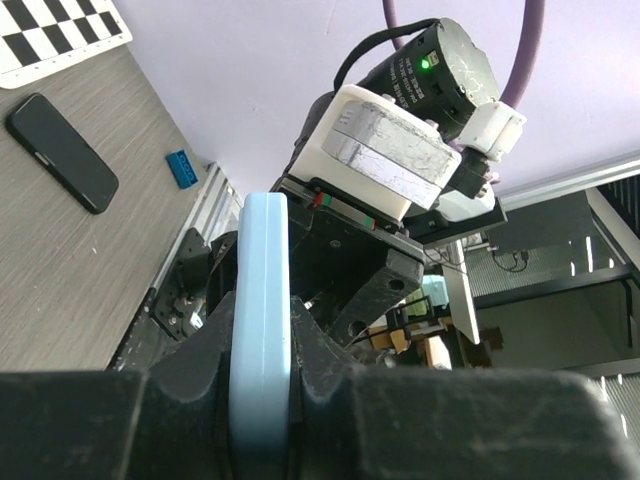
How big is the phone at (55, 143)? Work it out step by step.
Physical size ~ 15.1 cm
Opposite edges: (18, 106), (111, 199)
Apparent size = sqrt((111 - 18)**2 + (199 - 106)**2) = 132 px
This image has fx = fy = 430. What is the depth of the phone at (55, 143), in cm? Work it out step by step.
Distance from the camera = focal length * physical size / apparent size = 430 * 15.1 / 132 = 49.2 cm
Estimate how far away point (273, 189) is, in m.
0.213
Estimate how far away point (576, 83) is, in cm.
70.5
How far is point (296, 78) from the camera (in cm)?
76.9
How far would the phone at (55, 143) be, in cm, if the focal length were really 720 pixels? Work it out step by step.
Distance from the camera = focal length * physical size / apparent size = 720 * 15.1 / 132 = 82.4 cm
